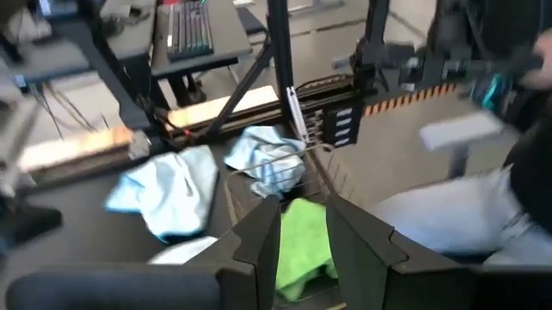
Which is further into the scene, the spot at pixel [78, 36] or the spot at pixel [404, 22]? The spot at pixel [404, 22].
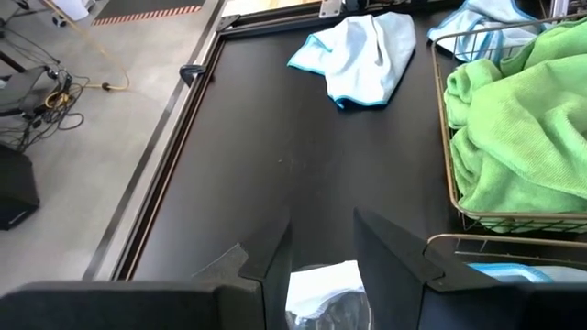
Which is further into the scene, the spot at pixel [241, 136] or the spot at pixel [104, 166]? The spot at pixel [104, 166].
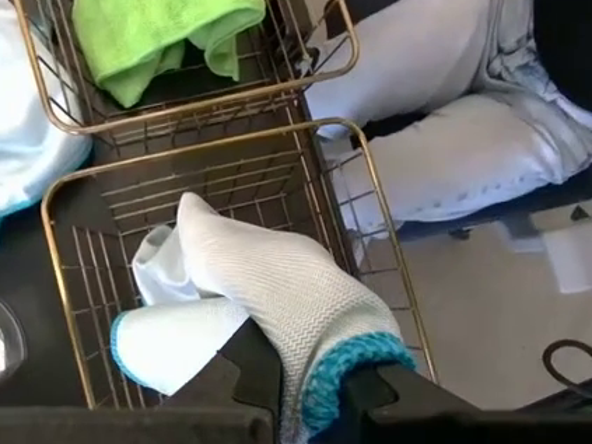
Which is further into the scene, the spot at pixel [552, 107] or the spot at pixel [62, 200]? The spot at pixel [552, 107].
